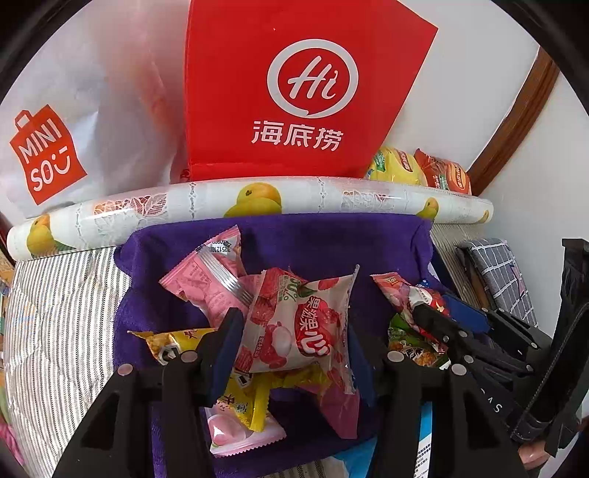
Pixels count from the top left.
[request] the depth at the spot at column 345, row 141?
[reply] The spot at column 345, row 141 sits about 22.4 centimeters away.
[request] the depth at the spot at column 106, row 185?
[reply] The spot at column 106, row 185 sits about 15.6 centimeters away.
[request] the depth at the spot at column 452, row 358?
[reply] The spot at column 452, row 358 sits about 10.4 centimeters away.
